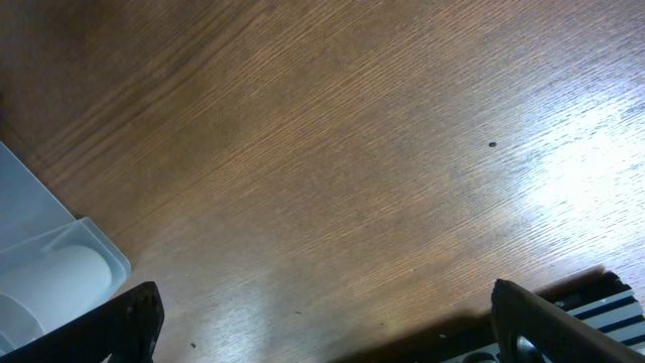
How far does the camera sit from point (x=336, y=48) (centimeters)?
23.9
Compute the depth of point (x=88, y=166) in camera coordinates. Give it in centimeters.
30.2
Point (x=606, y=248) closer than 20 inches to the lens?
yes
